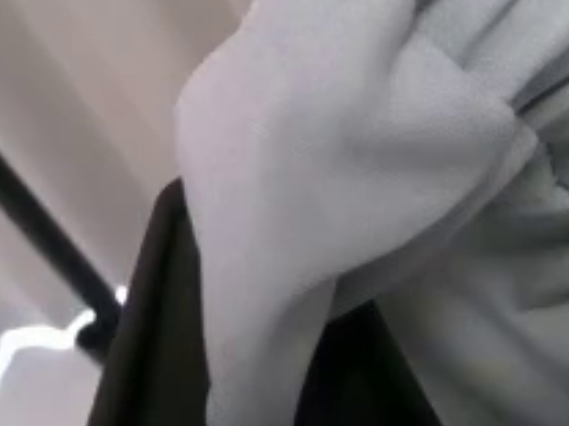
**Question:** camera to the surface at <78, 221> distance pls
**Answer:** approximately 1351 millimeters

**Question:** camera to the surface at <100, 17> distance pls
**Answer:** approximately 1191 millimeters

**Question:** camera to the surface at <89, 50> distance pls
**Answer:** approximately 1230 millimeters

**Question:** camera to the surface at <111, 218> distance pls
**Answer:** approximately 1415 millimeters

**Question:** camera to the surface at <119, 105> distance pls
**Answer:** approximately 1303 millimeters

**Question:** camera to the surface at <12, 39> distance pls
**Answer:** approximately 1182 millimeters

